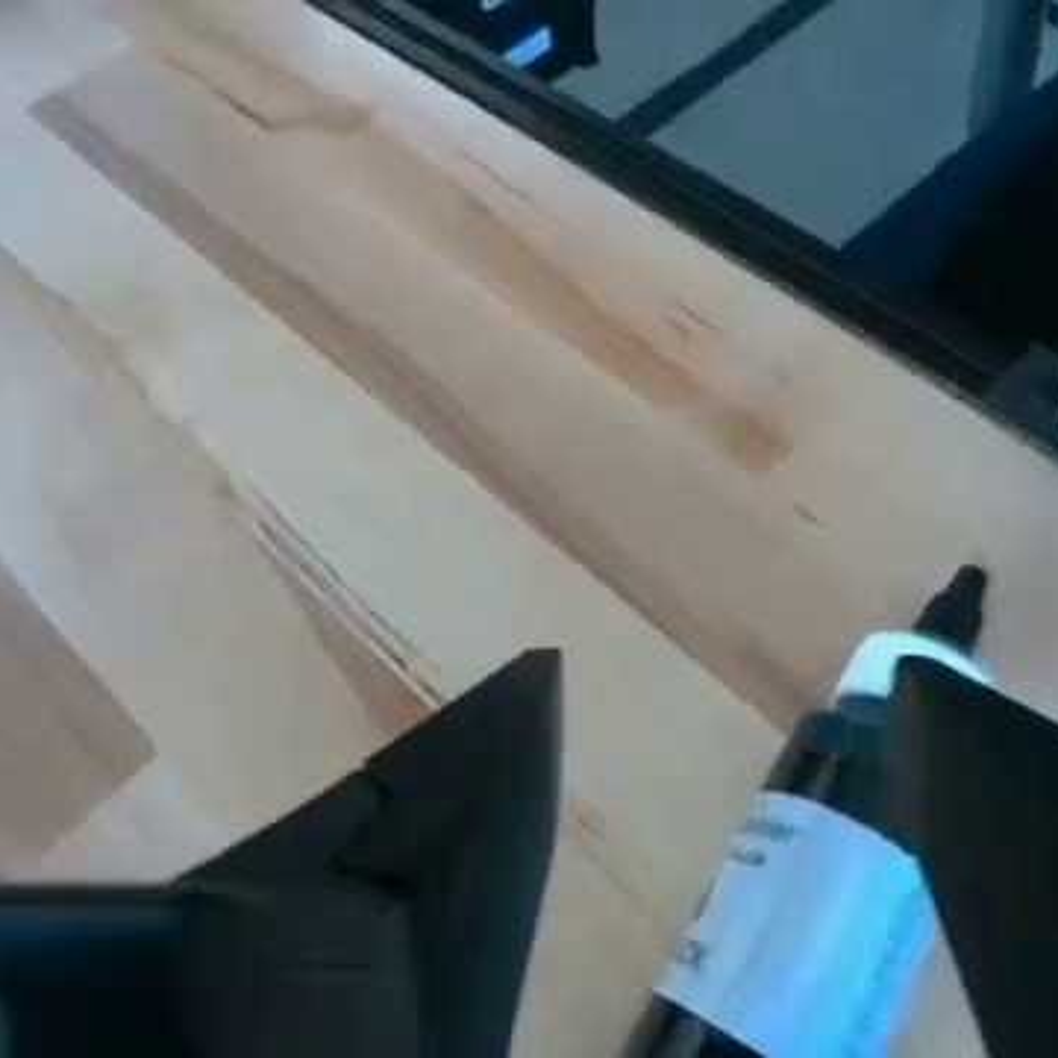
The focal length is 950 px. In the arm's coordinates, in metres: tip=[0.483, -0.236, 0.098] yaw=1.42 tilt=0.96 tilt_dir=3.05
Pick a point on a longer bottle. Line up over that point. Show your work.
Longer bottle: at (824, 865)
Where the gripper would land: (754, 842)
Gap right in the picture: about 0.011 m
Gap up in the picture: about -0.004 m
Picture right, in the arm's axes = (cos(yaw), sin(yaw)) = (cos(1.42), sin(1.42)) = (0.150, 0.989)
Picture up, in the arm's axes = (-sin(yaw), cos(yaw)) = (-0.989, 0.150)
Move = gap right * picture right + gap up * picture up = 0.011 * (0.150, 0.989) + (-0.004) * (-0.989, 0.150) = (0.006, 0.010) m
Target = tip + move = (0.483, -0.236) + (0.006, 0.010) = (0.489, -0.226) m
Length of the move = sqrt(0.006^2 + 0.010^2) = 0.012 m
Lined up before the move (within 0.02 m)? 0.012 < 0.02, so yes
